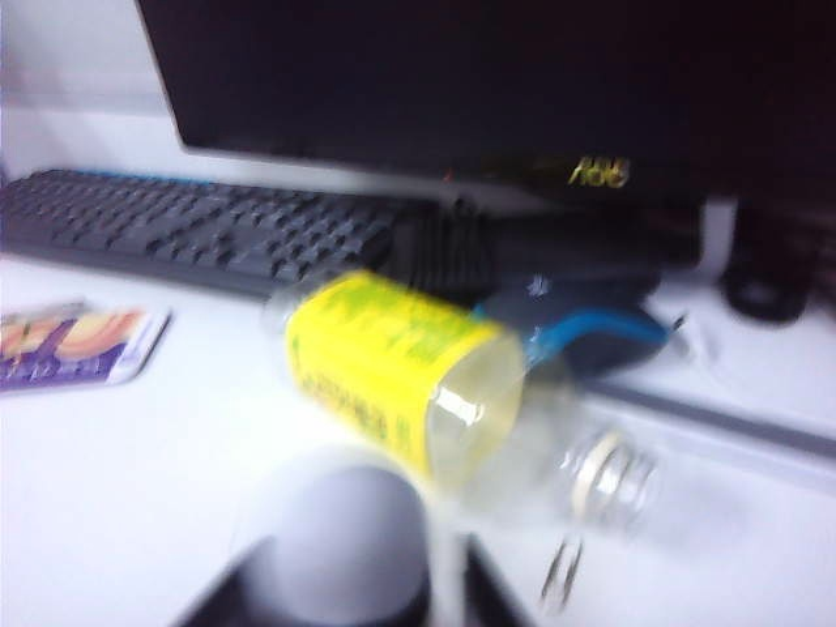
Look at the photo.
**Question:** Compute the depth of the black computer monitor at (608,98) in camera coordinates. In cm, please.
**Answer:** The camera is 23.5 cm from the black computer monitor at (608,98).

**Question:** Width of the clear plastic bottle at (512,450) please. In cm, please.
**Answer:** I'd estimate 7.3 cm.

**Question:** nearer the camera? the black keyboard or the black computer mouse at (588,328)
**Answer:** The black computer mouse, it seems.

